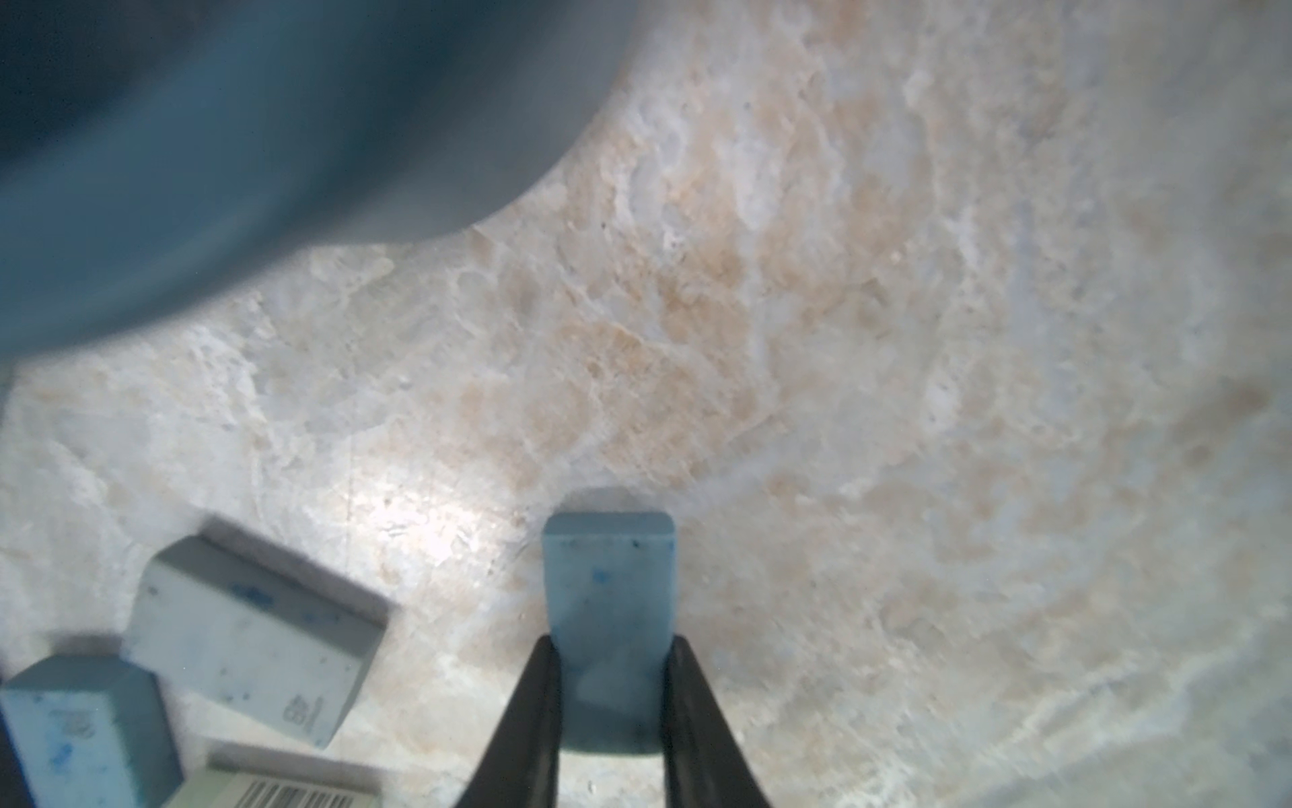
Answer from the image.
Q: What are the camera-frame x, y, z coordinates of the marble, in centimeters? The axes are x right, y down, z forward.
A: 4.8, -1.7, 8.3
